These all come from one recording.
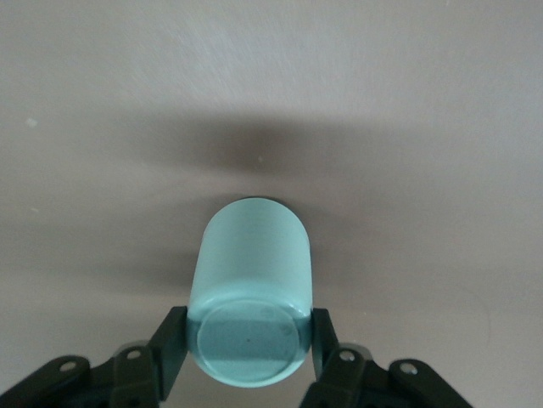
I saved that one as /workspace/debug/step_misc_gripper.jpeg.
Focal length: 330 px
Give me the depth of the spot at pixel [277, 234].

Its depth is about 0.174 m.

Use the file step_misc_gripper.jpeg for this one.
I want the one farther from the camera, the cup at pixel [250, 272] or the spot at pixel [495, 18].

It would be the spot at pixel [495, 18].

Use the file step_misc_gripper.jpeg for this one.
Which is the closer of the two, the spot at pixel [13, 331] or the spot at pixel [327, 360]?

Closer: the spot at pixel [327, 360]

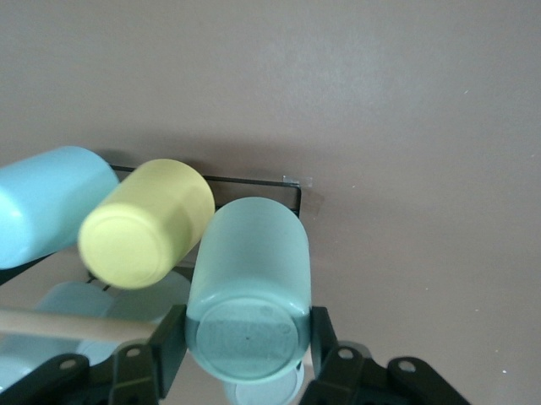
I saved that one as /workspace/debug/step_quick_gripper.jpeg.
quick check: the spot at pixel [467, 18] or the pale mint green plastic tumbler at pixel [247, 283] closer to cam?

the pale mint green plastic tumbler at pixel [247, 283]

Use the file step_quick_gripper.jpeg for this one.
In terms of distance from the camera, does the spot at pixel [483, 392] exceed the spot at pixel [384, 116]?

Yes.

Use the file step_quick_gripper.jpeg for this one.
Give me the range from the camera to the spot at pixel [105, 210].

It's about 0.183 m away.

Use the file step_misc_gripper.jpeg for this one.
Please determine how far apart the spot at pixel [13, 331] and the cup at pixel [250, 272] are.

They're about 0.215 m apart.

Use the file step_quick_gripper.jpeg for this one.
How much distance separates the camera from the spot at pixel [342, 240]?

Estimated at 0.356 m.

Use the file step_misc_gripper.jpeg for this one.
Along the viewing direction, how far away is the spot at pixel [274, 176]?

About 0.211 m.

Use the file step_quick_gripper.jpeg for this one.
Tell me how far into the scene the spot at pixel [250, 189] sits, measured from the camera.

Roughly 0.341 m from the viewpoint.

